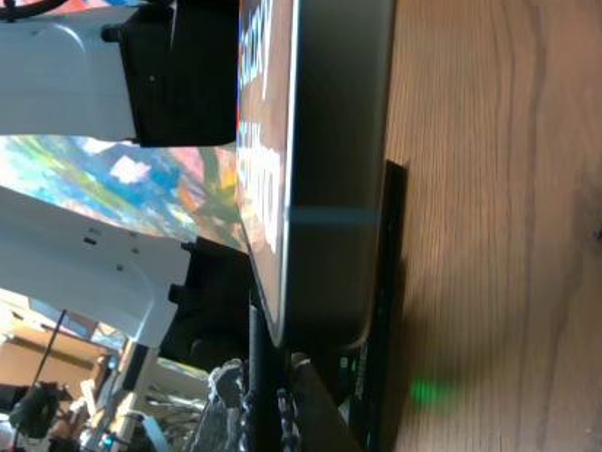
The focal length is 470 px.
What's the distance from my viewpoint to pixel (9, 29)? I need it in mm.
It's about 203mm away.
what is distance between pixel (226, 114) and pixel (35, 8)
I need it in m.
Around 0.100m, point to point.
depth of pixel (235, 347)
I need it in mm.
Roughly 313mm from the viewpoint.
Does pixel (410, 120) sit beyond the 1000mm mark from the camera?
no
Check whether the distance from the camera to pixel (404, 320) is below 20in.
yes
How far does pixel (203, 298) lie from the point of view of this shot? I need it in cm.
Estimated at 31.2cm.
